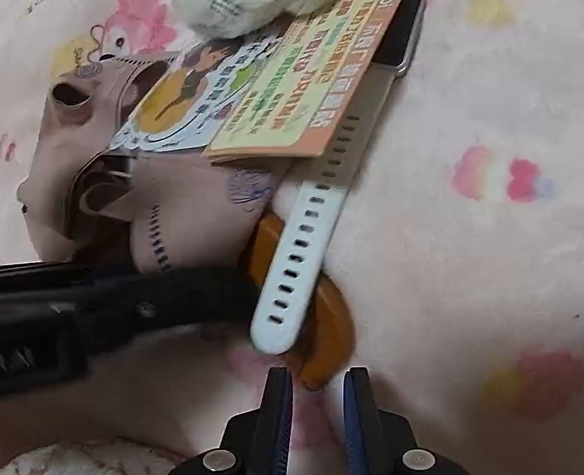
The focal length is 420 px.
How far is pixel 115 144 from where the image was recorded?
0.18m

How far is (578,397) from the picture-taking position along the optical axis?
0.274ft

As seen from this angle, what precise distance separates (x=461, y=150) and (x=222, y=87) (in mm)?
102

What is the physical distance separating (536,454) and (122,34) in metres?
0.29

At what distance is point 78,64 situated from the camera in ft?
0.78

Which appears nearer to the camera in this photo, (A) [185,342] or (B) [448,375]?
(B) [448,375]

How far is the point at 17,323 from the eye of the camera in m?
0.08

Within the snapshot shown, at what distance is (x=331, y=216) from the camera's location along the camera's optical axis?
5.18 inches

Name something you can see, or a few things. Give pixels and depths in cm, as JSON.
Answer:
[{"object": "cards", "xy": [253, 93], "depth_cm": 15.5}, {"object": "pouch", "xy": [160, 207], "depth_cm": 15.4}, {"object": "white watch strap", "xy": [307, 240], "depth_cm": 13.2}, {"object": "blanket", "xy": [559, 145], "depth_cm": 10.5}]

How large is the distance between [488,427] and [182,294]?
96 millimetres

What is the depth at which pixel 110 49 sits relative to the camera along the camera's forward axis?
0.23 m

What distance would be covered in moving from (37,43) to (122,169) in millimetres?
190

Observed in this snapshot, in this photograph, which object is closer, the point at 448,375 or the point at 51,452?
the point at 448,375

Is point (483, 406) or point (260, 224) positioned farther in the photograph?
point (260, 224)

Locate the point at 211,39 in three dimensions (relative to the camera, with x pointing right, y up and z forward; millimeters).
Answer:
(-42, 101, 194)

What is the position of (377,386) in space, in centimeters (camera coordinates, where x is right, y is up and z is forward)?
(2.4, -4.3, 11.3)

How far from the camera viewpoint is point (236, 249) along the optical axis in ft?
0.47

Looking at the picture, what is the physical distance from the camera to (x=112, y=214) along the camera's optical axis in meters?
0.17
